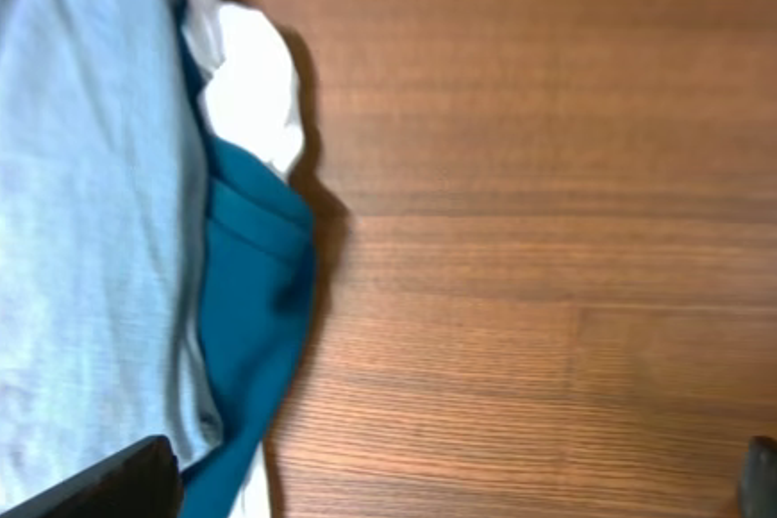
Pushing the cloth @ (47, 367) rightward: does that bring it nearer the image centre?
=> yes
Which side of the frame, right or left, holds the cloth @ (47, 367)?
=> left
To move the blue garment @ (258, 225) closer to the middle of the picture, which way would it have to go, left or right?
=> right
